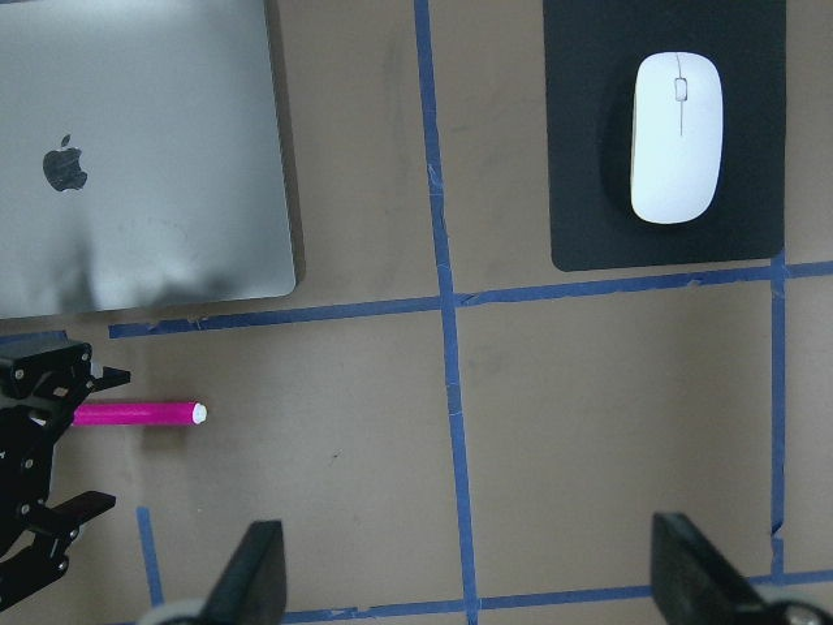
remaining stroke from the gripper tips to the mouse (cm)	25.5
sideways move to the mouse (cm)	right by 15.6
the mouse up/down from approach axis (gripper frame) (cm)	up by 17.3
